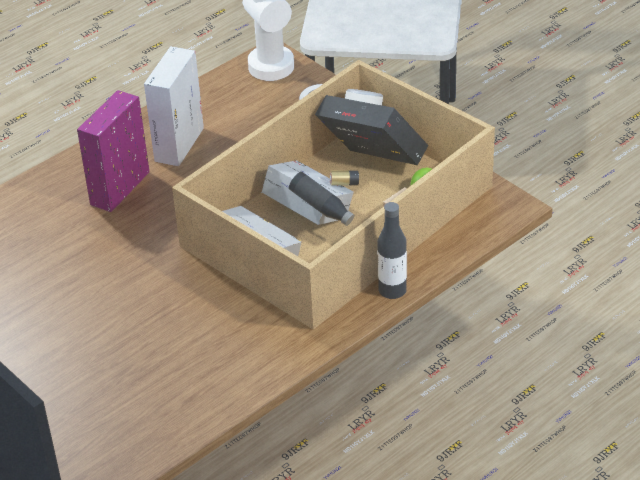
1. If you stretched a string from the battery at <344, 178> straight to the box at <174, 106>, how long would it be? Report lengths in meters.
0.43
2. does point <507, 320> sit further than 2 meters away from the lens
yes
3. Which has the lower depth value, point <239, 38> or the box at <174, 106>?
box at <174, 106>
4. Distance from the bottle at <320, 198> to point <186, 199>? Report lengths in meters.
0.29
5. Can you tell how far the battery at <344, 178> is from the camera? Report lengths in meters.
3.59
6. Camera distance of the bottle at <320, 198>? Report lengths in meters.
3.49
